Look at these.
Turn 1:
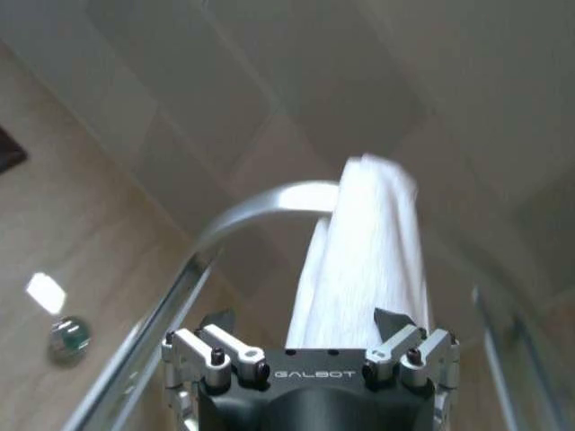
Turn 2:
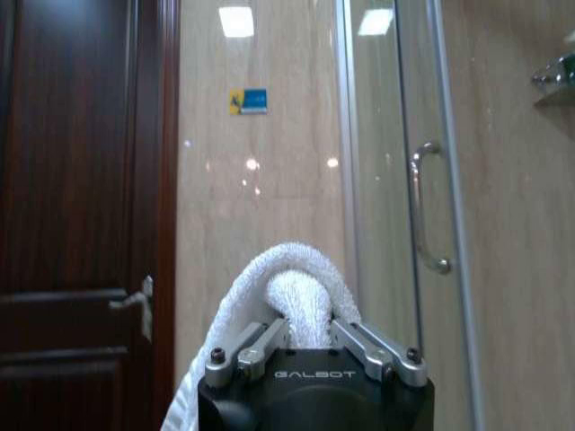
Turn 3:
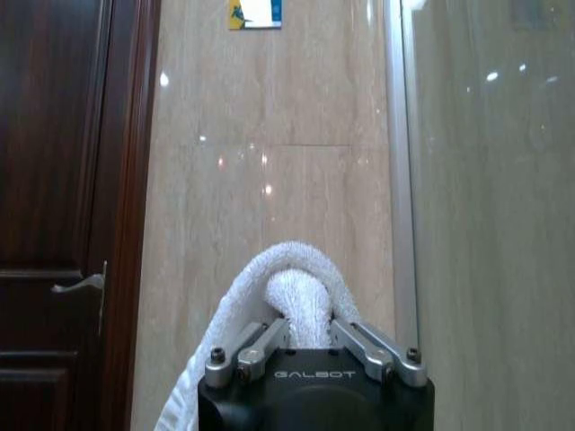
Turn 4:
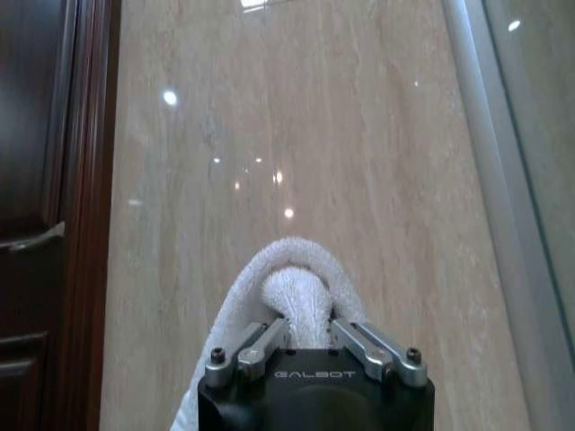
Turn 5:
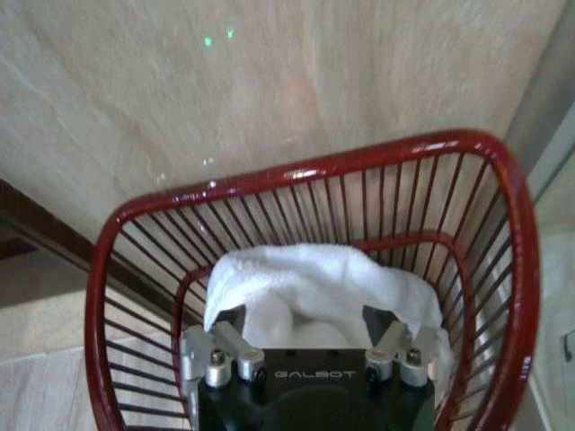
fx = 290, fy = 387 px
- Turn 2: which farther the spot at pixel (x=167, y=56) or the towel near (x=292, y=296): spot at pixel (x=167, y=56)
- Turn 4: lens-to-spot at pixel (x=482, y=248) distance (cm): 34.6
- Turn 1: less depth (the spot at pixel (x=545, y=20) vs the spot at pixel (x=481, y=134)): spot at pixel (x=545, y=20)
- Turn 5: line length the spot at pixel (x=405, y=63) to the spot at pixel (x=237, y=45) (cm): 12.5
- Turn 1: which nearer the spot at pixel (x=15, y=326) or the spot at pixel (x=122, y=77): spot at pixel (x=15, y=326)
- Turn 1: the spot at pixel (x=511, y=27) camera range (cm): 63.1
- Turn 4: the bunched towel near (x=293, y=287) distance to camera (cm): 18.3
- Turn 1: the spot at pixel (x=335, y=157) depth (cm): 83.3
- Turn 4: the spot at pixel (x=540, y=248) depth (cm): 30.2
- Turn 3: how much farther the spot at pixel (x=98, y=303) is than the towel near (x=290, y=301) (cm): 49.2
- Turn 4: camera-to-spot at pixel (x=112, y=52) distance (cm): 46.5
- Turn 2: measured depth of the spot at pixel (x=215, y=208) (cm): 89.4
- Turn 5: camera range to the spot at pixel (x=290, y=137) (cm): 26.5
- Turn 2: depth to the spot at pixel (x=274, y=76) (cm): 95.7
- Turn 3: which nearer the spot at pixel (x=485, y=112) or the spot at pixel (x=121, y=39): spot at pixel (x=485, y=112)
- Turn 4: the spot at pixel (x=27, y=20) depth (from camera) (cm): 65.3
